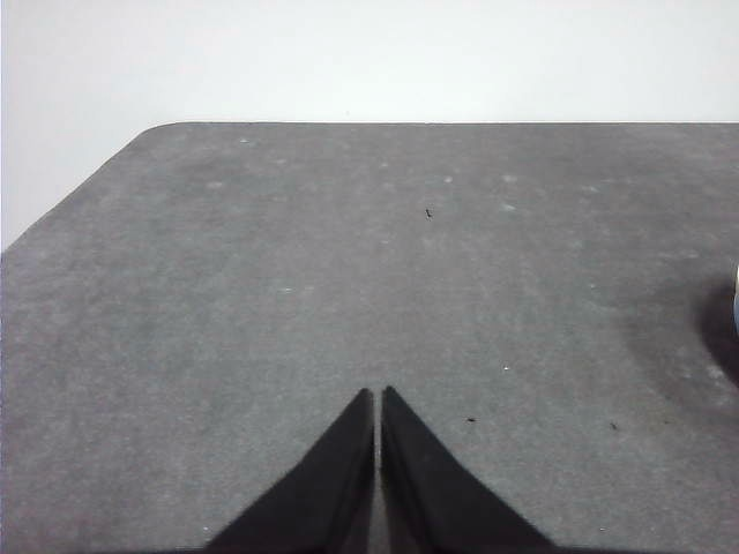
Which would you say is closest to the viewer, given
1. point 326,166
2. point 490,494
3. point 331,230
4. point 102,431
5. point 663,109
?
point 490,494

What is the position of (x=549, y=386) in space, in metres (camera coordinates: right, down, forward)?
(0.095, 0.061, 0.294)

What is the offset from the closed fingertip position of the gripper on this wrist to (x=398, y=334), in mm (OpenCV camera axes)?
(12, 6, 207)

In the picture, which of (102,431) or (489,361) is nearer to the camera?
(102,431)

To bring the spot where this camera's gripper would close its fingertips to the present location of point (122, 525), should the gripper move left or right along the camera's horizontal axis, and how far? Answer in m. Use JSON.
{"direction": "left", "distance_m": 0.108}

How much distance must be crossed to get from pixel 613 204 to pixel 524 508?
352 millimetres

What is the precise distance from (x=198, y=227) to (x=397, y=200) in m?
0.182

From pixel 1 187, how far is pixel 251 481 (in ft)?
2.356

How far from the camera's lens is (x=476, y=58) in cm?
66.2

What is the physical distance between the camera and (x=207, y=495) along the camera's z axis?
0.234m

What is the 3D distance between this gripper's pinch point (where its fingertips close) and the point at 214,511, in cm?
14.6

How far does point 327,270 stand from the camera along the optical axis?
39.3 cm

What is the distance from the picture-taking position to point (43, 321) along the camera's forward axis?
0.338 meters

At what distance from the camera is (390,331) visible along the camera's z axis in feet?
1.091

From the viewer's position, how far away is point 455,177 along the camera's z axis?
54.8cm

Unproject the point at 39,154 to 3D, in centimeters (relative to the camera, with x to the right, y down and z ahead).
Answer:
(-46.0, -16.8, 71.6)

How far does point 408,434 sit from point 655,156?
0.616 metres

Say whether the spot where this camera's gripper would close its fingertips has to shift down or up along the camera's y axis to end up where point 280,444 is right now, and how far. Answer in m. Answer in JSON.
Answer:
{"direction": "down", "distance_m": 0.052}

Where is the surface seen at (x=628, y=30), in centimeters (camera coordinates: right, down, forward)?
(30.8, -30.4, 64.7)

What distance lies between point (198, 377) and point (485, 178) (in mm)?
367

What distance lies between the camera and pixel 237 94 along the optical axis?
681 millimetres

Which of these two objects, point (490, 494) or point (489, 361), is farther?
point (489, 361)

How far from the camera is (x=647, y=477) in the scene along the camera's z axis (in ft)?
0.805

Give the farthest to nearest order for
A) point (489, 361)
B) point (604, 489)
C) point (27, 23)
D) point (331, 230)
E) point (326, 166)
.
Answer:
point (27, 23) > point (326, 166) > point (331, 230) > point (489, 361) > point (604, 489)

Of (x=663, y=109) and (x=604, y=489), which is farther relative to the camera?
(x=663, y=109)

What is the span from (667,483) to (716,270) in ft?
0.733

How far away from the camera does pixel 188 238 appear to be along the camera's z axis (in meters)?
0.433
